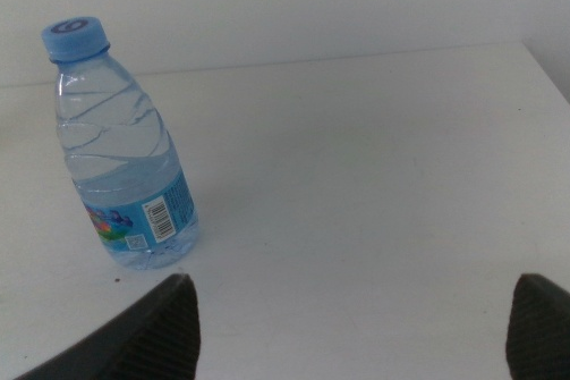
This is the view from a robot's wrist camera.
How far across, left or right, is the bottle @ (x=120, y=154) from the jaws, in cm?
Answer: 12.9 cm to the left
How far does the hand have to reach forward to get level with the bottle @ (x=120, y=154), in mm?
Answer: 190 mm
